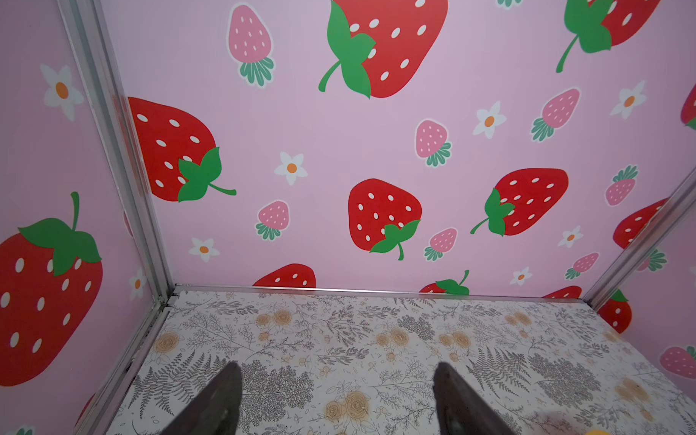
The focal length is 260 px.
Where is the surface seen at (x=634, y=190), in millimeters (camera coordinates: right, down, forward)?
(681, -59, 637)

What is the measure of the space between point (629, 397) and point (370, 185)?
67.9 cm

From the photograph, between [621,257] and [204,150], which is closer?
[204,150]

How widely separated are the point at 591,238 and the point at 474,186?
397 millimetres

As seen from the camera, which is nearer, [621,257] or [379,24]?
[379,24]

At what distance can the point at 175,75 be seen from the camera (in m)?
0.408

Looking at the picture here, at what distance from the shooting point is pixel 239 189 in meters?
0.510

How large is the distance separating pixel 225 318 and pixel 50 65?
448 millimetres

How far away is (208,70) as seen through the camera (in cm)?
41.2

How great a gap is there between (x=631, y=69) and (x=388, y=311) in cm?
63.7

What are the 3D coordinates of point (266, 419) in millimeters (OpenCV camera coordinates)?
(-130, 302, 389)

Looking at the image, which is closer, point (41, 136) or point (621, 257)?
point (41, 136)

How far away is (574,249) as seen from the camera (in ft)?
2.326

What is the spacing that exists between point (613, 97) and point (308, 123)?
0.586 meters

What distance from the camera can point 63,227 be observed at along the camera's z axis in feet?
1.107

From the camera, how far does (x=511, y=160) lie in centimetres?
56.0

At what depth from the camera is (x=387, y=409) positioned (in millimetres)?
432

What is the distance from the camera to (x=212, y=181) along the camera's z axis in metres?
0.495

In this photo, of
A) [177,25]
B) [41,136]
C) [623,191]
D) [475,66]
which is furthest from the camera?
[623,191]

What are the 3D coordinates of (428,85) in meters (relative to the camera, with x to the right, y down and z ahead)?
(0.141, -0.218, 0.469)

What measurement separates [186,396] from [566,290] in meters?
1.005

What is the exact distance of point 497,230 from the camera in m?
0.647

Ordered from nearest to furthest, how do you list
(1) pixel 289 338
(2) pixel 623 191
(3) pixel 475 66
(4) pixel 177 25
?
(4) pixel 177 25, (3) pixel 475 66, (1) pixel 289 338, (2) pixel 623 191
